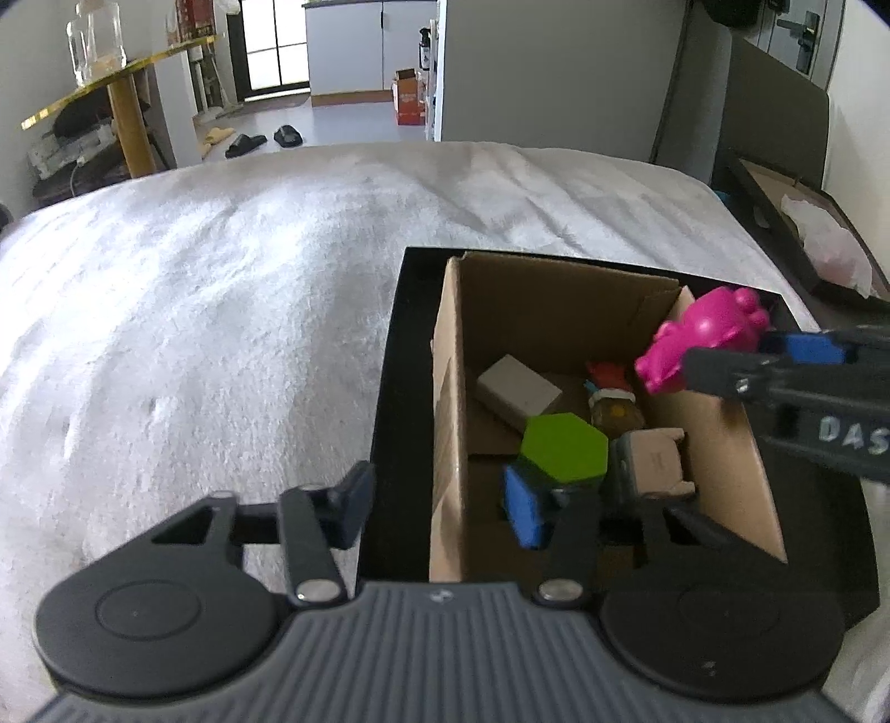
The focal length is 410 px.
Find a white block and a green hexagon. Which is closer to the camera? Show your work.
White block: at (518, 389), depth ≈ 25.5 cm
Green hexagon: at (564, 447), depth ≈ 20.1 cm
Compare the depths: 20.1 < 25.5
Closer to the camera: green hexagon
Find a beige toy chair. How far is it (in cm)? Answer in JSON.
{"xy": [653, 461], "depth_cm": 20.3}
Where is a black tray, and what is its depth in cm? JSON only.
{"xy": [398, 355], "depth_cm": 29.1}
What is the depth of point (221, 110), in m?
2.31
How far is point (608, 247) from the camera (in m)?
0.43
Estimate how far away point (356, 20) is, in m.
1.81
